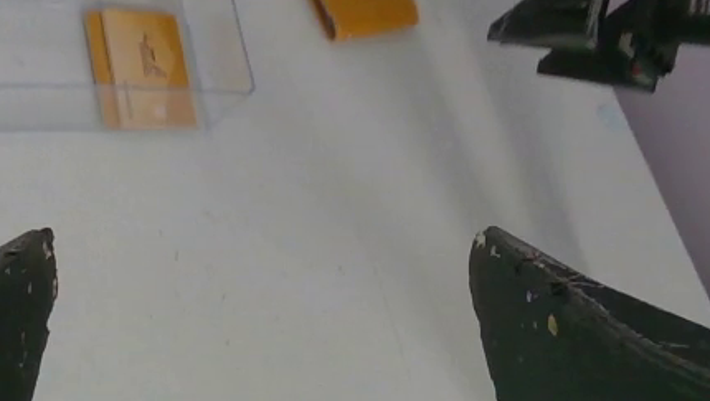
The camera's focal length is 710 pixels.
Query: I want to know how far the point at (x=357, y=385) is from the camera. Use inches. Format: JSON
Result: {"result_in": 19.4}
Query: For my depth test, please say which of the point at (x=644, y=132) and the point at (x=606, y=20) is the farther object. Format: JSON
Result: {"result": "point at (x=644, y=132)"}
Query: Does the point at (x=27, y=60) sit beyond the 8 inches mark from the camera? Format: JSON
Result: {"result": true}
Query: Hey, which is nearer the camera, the point at (x=25, y=332) or the point at (x=411, y=395)? Format: JSON
Result: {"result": "point at (x=25, y=332)"}
Query: Need depth of the point at (x=369, y=327) from the camera. Use inches. Format: JSON
Result: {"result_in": 20.3}
Query: Please give distance of the point at (x=357, y=385) from the point at (x=25, y=332). Use inches. Format: JSON
Result: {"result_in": 15.1}
Query: need distance the point at (x=369, y=327) to the point at (x=606, y=20)
Use inches. Format: JSON
Result: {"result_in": 10.3}
